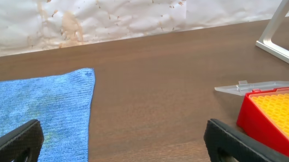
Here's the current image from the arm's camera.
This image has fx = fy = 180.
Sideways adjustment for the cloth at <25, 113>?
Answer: Probably 20.2 centimetres to the left.
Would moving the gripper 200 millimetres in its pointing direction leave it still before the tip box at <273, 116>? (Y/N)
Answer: N.
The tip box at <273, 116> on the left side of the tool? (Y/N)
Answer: N.
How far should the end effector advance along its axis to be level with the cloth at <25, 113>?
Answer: Looks like 18.9 centimetres.
